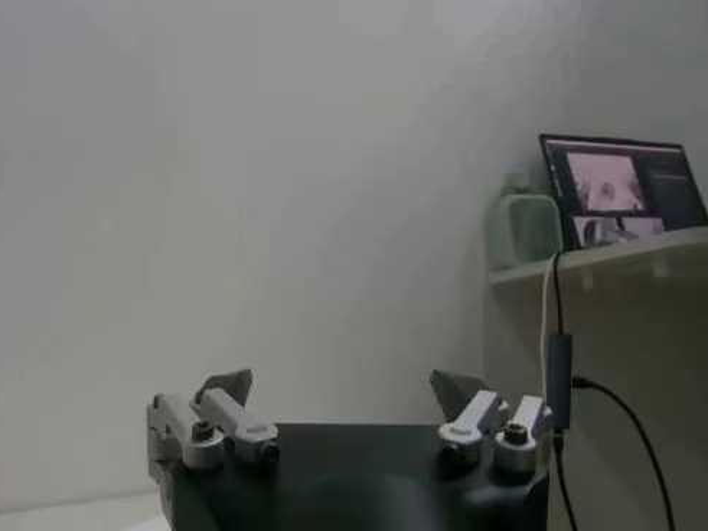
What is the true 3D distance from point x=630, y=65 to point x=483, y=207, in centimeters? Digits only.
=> 53.2
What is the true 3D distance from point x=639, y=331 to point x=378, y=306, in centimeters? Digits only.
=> 55.3
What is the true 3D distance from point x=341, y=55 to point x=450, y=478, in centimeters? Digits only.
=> 81.2
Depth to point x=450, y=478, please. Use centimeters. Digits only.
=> 13.8
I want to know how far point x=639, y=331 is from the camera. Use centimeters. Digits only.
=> 96.5
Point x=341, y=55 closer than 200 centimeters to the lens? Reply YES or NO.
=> YES.
